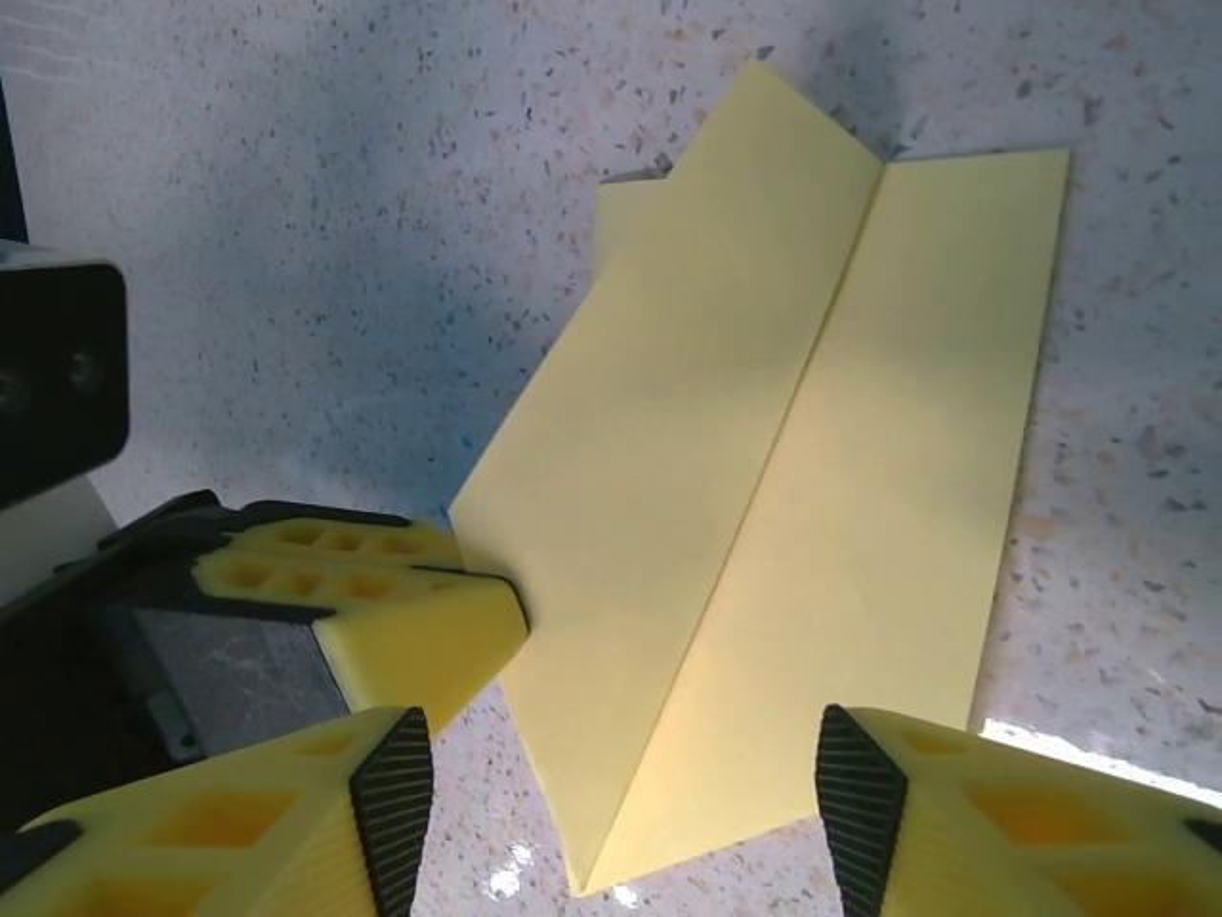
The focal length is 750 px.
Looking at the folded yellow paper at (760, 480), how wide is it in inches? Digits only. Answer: 3.7
